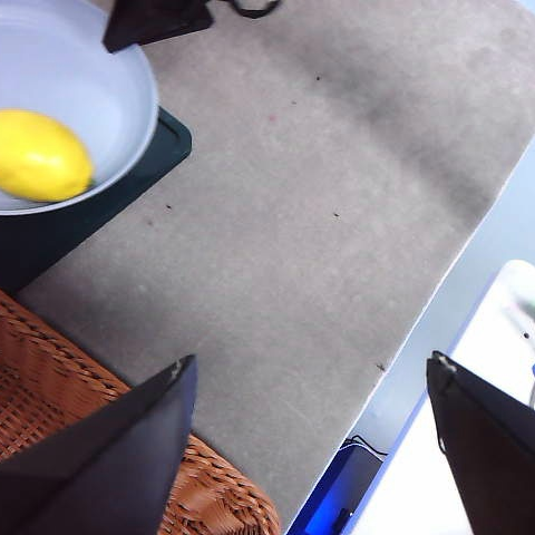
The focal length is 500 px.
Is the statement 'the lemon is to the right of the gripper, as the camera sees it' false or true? False.
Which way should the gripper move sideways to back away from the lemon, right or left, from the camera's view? Right.
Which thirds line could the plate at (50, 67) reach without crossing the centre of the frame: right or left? Left.
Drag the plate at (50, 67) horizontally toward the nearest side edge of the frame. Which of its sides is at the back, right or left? Right.
